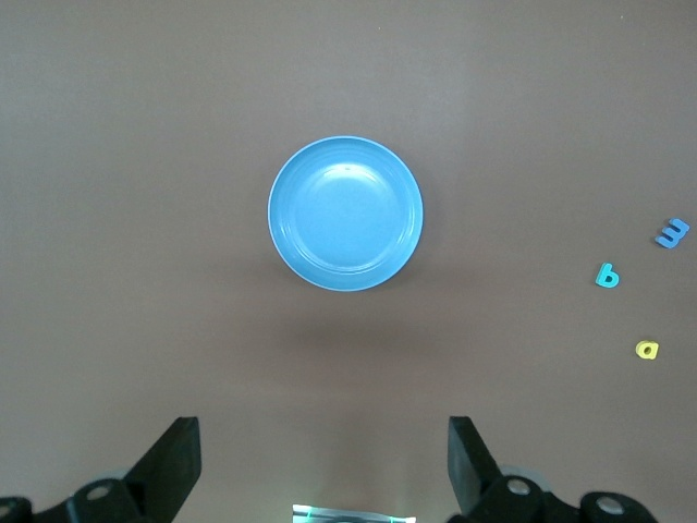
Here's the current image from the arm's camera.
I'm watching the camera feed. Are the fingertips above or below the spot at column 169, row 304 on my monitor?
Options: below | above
below
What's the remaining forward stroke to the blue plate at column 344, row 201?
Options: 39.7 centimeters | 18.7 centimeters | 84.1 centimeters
39.7 centimeters
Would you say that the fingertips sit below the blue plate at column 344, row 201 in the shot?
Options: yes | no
yes
